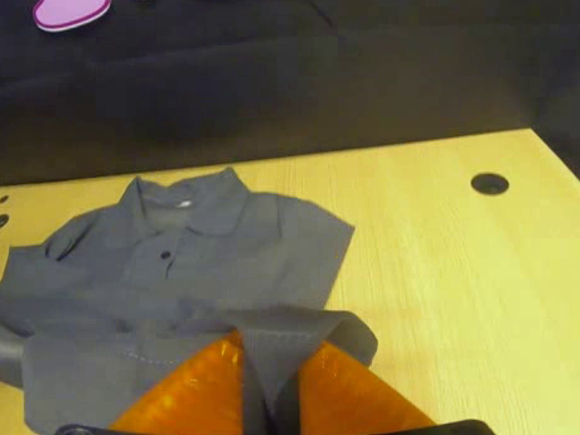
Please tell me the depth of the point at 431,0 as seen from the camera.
0.406 m
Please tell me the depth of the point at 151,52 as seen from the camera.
0.451 m
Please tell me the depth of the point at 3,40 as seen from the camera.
0.397 m
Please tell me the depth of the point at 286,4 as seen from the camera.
0.409 m
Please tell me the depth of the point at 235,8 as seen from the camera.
0.409 m
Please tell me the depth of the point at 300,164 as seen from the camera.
0.620 m
